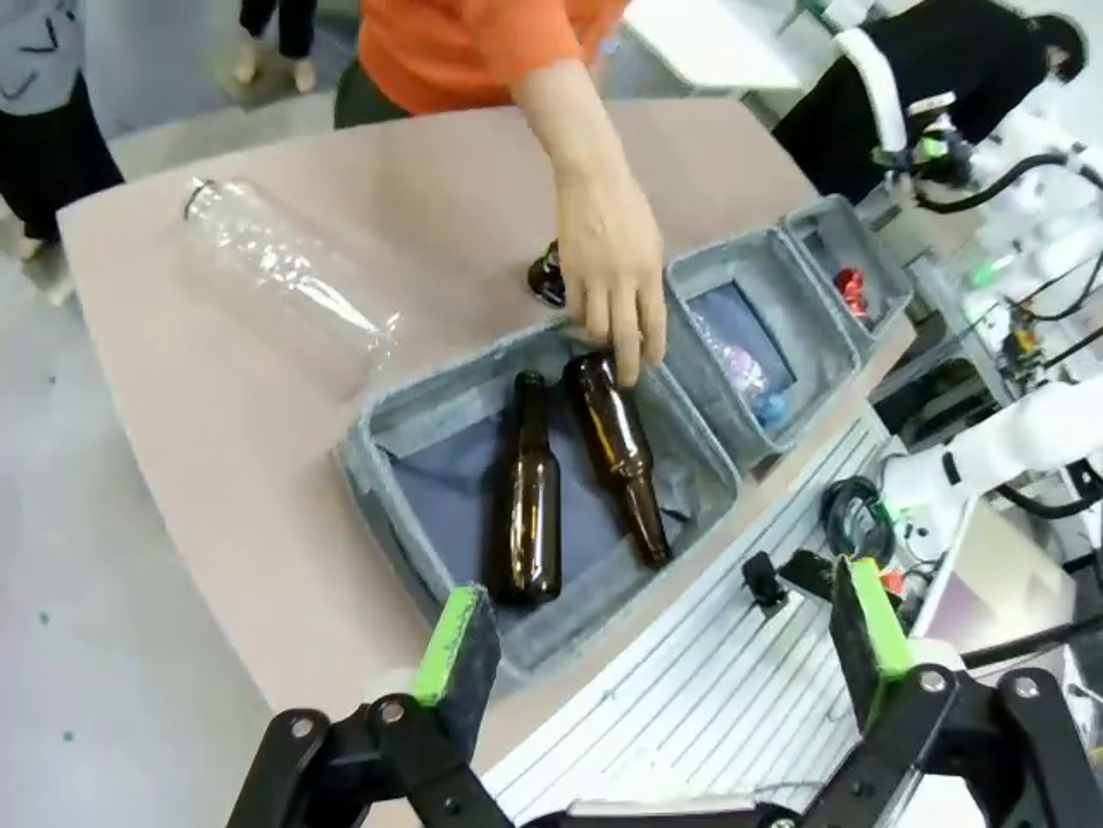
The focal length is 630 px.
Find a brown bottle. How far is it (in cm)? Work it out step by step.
Location: (607, 413)
Endpoints: (599, 469), (651, 450)
Apparent span = sqrt((651 - 599)^2 + (469 - 450)^2) = 55 px
Physical span: about 4.8 cm
Depth = focal length * physical span / apparent span = 630 * 4.8 / 55 = 55.0 cm
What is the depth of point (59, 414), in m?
1.001
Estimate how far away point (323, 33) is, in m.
1.919
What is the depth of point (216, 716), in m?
0.940
